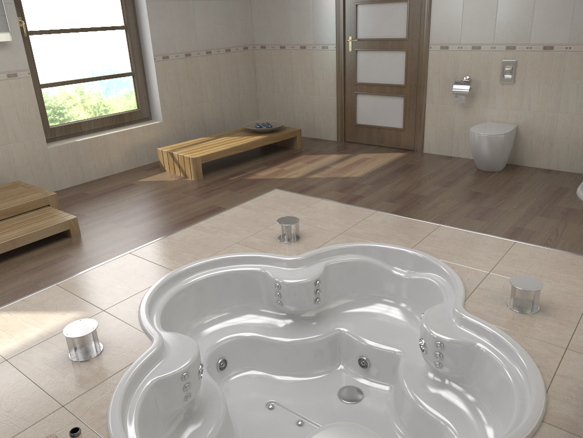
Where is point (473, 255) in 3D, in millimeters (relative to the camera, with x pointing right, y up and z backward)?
(1105, -219, -3057)

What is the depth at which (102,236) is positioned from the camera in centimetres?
357

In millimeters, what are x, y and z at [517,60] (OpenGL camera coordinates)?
(1980, 1382, -4418)

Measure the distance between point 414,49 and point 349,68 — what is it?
77 centimetres

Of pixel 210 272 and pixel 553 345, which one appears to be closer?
pixel 553 345

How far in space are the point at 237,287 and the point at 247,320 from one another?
0.22m

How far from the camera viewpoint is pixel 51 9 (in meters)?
4.43

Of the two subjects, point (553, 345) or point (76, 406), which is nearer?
point (76, 406)

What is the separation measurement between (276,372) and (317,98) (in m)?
3.66

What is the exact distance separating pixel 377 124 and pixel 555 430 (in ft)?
13.6

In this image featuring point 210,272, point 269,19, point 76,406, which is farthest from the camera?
point 269,19

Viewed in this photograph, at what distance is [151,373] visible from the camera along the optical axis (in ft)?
7.36

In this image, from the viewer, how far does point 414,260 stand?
3.10 meters

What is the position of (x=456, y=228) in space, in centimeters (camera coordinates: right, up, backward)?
(112, -6, -343)

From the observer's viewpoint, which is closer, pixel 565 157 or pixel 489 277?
pixel 489 277

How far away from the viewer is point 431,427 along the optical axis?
2433 millimetres

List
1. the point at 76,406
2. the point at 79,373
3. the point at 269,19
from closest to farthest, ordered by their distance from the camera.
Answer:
the point at 76,406 < the point at 79,373 < the point at 269,19

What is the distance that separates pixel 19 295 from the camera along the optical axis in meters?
2.85

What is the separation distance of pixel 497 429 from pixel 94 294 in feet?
7.06

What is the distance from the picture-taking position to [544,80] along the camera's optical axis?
4335 mm

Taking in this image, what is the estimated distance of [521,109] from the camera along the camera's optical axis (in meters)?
4.53

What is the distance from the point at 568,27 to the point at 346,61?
216cm

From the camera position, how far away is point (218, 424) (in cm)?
242
